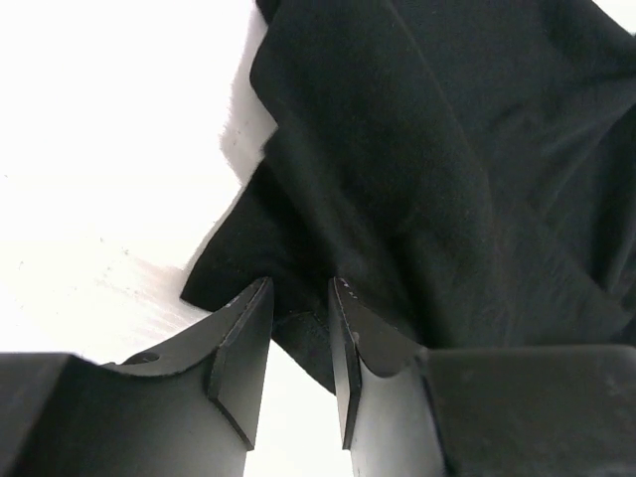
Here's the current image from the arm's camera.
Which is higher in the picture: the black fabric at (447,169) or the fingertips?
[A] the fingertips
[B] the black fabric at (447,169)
B
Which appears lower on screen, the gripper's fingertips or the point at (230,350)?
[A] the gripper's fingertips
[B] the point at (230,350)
B
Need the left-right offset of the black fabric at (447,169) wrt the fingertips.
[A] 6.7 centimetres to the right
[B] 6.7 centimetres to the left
A
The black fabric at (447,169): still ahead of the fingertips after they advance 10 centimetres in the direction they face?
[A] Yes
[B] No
B
